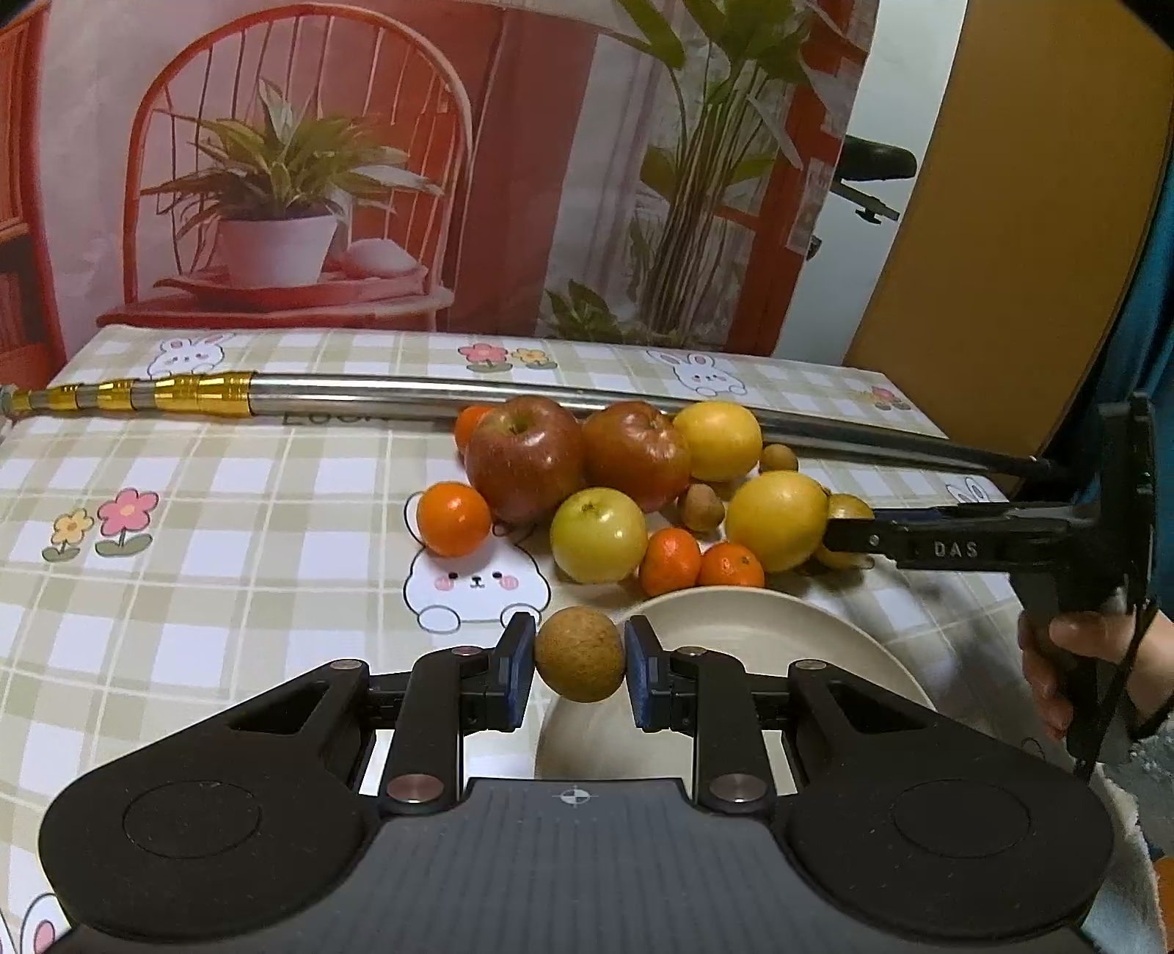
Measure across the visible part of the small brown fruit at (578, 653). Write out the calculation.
Physical size ≈ 2.6 cm
Endpoints: (573, 607), (585, 703)
Size in the image = sqrt((585 - 573)^2 + (703 - 607)^2) = 97 px
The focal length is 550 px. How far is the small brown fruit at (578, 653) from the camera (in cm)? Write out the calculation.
Distance = focal length * physical size / size in the image = 550 * 2.6 / 97 = 14.7 cm
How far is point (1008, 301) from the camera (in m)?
0.480
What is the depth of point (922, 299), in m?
0.560
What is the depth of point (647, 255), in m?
0.655
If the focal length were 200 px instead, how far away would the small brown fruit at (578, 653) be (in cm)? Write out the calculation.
Distance = focal length * physical size / size in the image = 200 * 2.6 / 97 = 5.4 cm
